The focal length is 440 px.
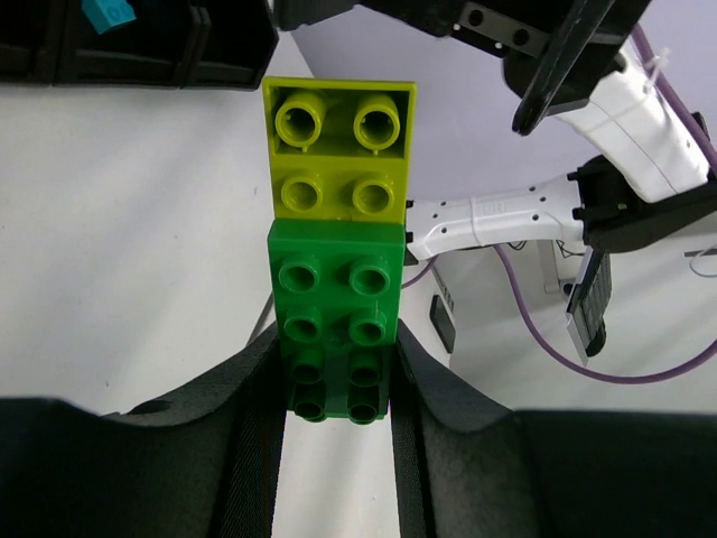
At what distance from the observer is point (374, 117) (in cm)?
9.6

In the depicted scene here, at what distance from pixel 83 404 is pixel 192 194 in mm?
217

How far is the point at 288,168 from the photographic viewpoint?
99 millimetres

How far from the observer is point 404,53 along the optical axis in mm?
665

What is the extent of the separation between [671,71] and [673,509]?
786mm

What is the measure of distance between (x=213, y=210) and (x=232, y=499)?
425 millimetres

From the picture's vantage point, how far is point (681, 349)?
3.941 feet

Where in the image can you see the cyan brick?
(109,12)

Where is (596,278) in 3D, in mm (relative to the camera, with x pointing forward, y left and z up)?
(729, -401, -11)

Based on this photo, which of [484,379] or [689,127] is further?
[484,379]

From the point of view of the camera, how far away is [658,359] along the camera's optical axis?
124.9 centimetres

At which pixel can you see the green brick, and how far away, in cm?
(336, 302), 10.7 cm

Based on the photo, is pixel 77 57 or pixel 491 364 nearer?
pixel 77 57

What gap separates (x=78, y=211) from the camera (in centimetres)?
34.1

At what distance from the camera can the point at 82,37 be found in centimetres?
35.8

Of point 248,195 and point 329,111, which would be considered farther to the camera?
point 248,195

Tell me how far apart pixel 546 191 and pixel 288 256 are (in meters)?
0.428

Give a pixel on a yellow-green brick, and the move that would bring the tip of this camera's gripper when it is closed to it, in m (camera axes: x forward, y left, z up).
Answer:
[338, 151], offset (-0.052, -0.002, 0.044)

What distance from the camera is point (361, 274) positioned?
0.103 metres

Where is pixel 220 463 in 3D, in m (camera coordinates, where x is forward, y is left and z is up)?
(0.070, 0.022, -0.031)
